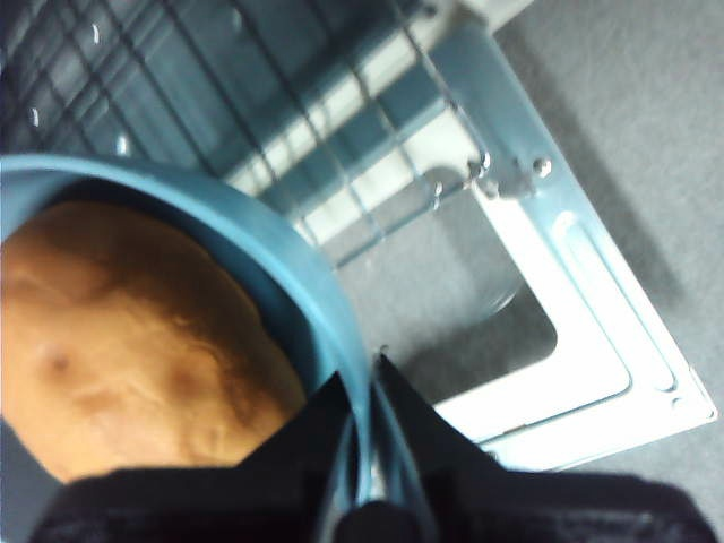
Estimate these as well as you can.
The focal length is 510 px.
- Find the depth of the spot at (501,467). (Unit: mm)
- 81mm
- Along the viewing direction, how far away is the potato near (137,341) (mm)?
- 121mm
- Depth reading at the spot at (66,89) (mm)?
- 297mm
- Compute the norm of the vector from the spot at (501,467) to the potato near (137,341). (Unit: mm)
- 87mm
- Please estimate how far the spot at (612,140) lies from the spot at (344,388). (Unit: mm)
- 170mm
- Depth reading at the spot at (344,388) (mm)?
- 108mm
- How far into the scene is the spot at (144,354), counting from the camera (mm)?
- 121mm
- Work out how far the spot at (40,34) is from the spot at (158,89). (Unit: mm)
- 90mm
